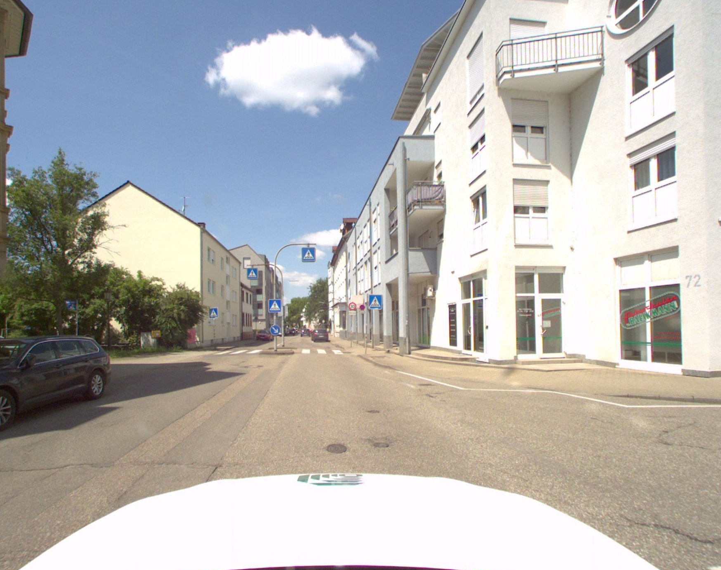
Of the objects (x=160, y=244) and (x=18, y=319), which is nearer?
(x=18, y=319)

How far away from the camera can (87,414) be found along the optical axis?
22.7 feet

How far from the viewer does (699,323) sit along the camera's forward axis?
10.8 m

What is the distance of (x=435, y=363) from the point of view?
51.9 ft

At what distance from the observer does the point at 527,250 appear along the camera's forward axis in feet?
47.6

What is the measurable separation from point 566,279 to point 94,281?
24.4 metres

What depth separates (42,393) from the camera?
21.9 ft

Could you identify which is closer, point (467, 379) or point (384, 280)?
point (467, 379)

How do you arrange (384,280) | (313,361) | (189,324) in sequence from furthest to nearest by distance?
(189,324)
(384,280)
(313,361)

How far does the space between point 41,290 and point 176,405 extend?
20043mm

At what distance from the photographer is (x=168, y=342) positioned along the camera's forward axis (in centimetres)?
2634

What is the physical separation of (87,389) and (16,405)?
1901 millimetres

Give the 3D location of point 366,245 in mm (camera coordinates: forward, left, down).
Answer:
(32070, -236, -3021)

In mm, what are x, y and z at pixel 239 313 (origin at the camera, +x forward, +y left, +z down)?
(48249, 15190, 3472)

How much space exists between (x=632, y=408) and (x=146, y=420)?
339 inches

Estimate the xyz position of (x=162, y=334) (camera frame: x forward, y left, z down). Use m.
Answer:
(26.64, 13.91, 3.38)

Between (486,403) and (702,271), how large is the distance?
709 centimetres

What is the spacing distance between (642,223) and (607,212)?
1.27m

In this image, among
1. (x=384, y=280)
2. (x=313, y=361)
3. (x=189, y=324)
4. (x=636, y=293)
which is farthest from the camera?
(x=189, y=324)

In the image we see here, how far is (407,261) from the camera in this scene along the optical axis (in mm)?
20021

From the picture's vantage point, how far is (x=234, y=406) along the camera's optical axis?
7.67 m

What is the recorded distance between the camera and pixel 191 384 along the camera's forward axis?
1091 cm

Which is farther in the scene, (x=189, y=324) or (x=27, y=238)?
(x=189, y=324)
